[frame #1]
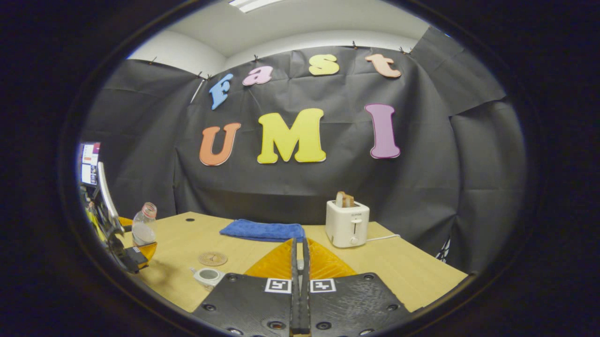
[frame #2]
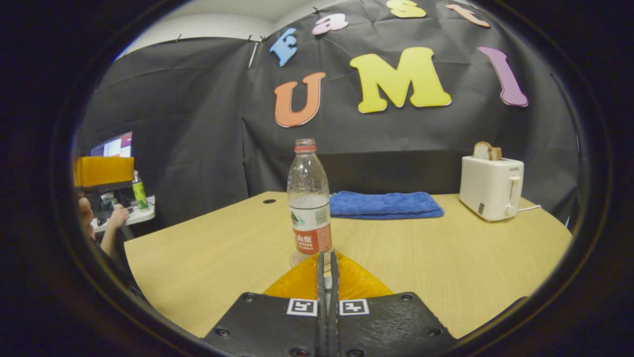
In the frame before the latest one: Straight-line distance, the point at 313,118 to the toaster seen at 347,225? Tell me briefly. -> 53.7 cm or so.
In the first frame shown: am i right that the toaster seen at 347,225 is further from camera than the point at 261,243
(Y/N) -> N
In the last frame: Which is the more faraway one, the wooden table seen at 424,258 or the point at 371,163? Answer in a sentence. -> The point at 371,163 is further.
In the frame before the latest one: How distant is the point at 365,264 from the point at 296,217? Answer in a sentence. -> My estimate is 42.6 cm.
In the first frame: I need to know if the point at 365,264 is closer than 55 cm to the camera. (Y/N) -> Y
